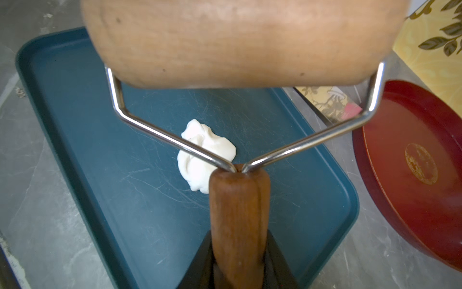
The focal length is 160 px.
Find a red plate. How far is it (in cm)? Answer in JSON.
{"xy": [408, 147], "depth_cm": 30.1}
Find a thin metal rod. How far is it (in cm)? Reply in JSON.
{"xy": [132, 119], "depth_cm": 6.7}
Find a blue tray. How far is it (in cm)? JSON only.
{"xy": [146, 218], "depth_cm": 16.0}
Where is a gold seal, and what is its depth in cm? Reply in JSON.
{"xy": [419, 160], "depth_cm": 29.9}
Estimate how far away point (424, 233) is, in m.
0.25
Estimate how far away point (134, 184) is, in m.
0.17
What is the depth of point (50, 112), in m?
0.17
